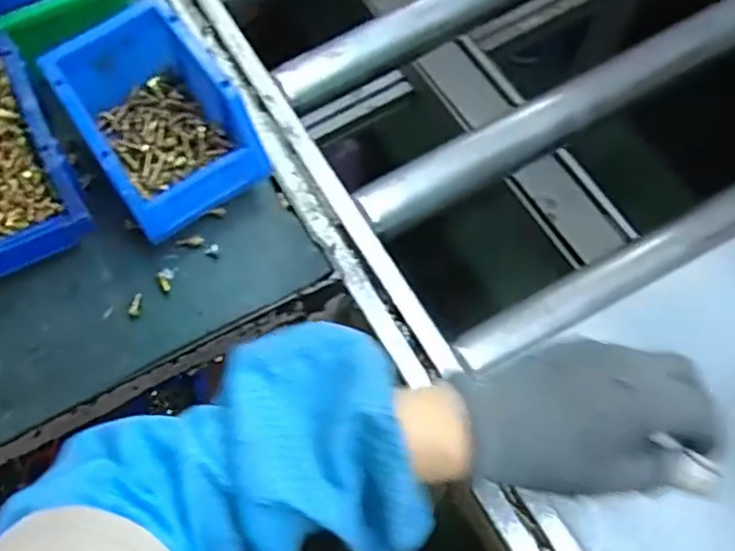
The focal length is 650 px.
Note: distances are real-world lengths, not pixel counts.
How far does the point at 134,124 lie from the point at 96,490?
1.110 ft

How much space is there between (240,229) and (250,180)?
38 millimetres

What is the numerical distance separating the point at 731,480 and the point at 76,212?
1.576ft

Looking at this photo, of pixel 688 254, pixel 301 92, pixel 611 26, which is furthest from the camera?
pixel 611 26

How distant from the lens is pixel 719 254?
52.3 centimetres

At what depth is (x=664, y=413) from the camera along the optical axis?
0.326 meters

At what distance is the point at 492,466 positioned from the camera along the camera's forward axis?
0.306 meters

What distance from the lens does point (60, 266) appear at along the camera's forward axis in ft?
1.553

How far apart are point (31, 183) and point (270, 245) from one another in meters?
0.180

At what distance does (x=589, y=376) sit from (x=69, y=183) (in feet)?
1.175

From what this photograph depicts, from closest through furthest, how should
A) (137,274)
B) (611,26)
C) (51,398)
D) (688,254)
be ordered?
(51,398) → (137,274) → (688,254) → (611,26)

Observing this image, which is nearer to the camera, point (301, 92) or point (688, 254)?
point (688, 254)

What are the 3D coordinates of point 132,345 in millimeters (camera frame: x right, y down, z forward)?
(-169, 50, 450)

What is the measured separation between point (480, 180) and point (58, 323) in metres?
0.362

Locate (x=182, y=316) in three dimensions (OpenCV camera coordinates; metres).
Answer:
(-0.135, 0.030, 0.463)

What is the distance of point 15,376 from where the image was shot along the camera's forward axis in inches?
17.36

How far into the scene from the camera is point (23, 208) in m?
0.449

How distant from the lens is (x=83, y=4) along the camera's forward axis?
0.504 metres

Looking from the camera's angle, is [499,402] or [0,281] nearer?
[499,402]

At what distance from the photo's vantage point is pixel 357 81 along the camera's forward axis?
0.648 m

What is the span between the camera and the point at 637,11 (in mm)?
1096

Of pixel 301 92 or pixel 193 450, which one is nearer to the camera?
pixel 193 450

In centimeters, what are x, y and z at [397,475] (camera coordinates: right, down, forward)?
(1.4, 9.3, 30.0)
